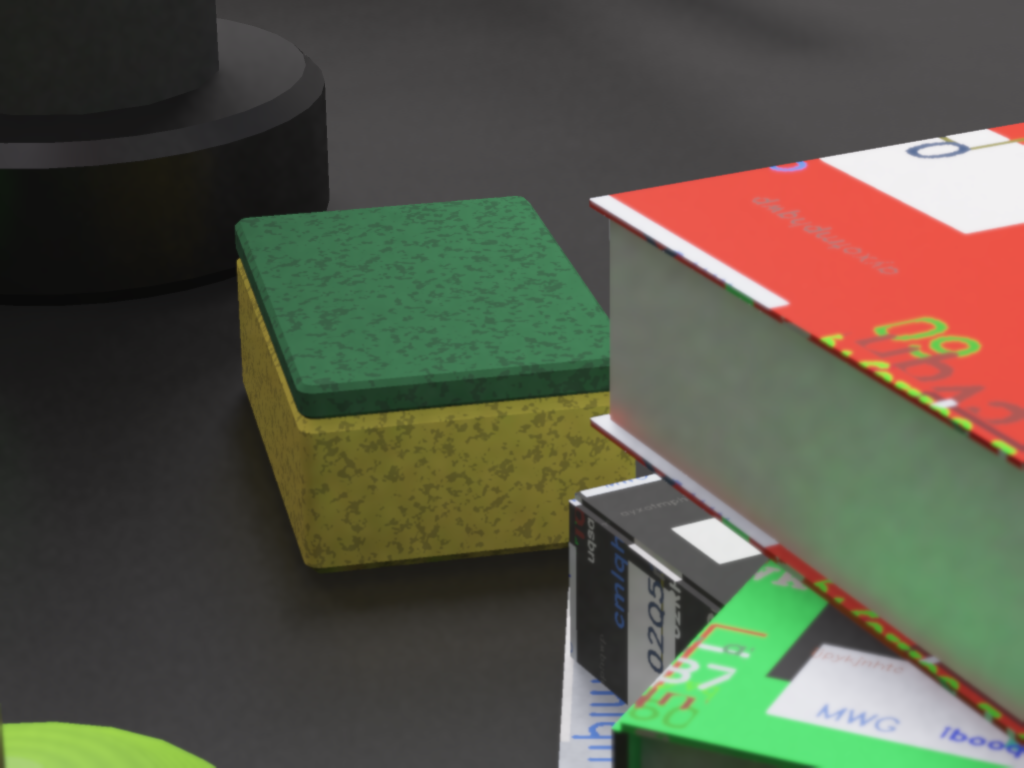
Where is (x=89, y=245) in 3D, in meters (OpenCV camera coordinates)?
(-0.086, -0.028, 0.591)

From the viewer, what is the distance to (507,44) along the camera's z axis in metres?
0.777

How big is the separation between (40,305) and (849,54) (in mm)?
257

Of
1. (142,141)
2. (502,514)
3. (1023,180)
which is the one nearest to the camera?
(1023,180)

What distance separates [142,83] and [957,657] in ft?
1.120

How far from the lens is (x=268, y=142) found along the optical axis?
1.990 feet

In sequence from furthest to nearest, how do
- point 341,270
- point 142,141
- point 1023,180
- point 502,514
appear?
point 142,141, point 341,270, point 502,514, point 1023,180

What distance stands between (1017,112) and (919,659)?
42.7 centimetres

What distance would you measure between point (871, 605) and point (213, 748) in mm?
143

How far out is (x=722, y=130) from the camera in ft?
2.309

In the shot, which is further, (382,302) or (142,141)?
(142,141)

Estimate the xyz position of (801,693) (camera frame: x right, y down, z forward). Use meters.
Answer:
(0.030, 0.032, 0.301)

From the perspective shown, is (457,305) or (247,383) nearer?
(457,305)

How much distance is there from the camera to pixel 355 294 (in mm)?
506

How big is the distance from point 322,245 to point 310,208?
98 millimetres

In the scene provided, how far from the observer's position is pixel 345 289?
1.668 feet

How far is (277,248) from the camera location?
0.529 metres

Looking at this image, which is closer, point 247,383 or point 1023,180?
point 1023,180

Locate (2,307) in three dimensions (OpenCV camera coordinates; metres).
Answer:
(-0.105, -0.016, 0.599)

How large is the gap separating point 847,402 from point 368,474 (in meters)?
0.173

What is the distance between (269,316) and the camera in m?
0.499

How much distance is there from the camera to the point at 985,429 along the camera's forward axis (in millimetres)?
288

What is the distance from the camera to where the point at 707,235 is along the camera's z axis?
1.124 ft
